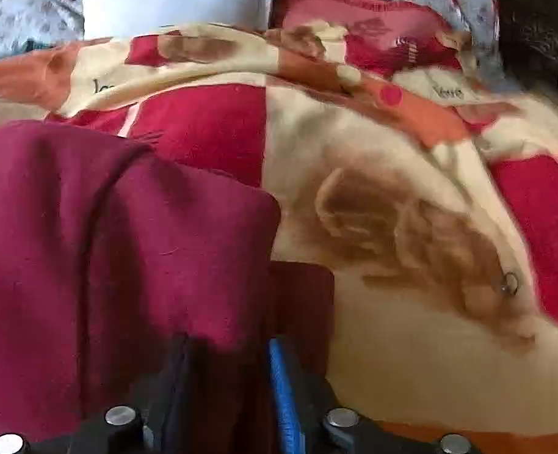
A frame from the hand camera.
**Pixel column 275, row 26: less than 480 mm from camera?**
no

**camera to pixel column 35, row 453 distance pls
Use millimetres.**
roughly 57 mm

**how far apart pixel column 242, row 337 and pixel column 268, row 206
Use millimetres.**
roughly 56 mm

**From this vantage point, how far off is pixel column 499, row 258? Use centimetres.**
roughly 27.6 cm

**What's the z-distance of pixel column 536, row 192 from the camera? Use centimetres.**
roughly 31.0 cm

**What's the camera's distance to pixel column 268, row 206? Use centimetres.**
roughly 14.9 cm

